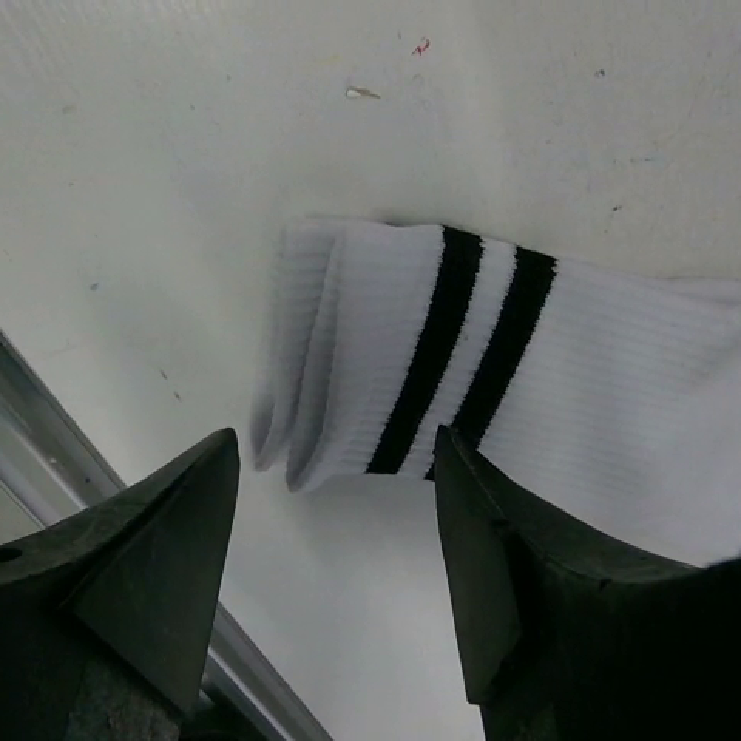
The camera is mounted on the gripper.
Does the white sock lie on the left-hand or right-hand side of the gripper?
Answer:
right
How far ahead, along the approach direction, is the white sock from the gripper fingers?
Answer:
16 mm
